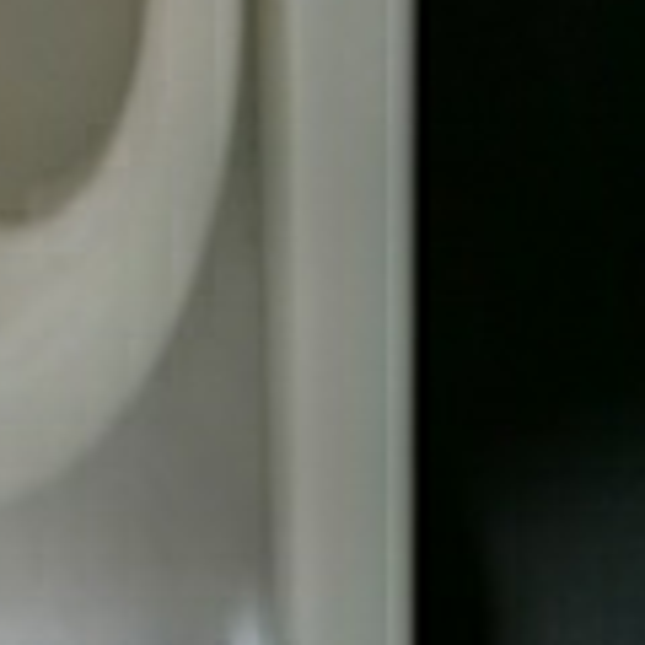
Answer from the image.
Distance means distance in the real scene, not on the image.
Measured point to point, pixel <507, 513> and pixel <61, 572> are 4.6 centimeters apart.
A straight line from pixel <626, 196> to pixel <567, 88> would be 0.9 centimeters long.
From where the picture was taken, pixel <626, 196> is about 8.5 centimeters away.
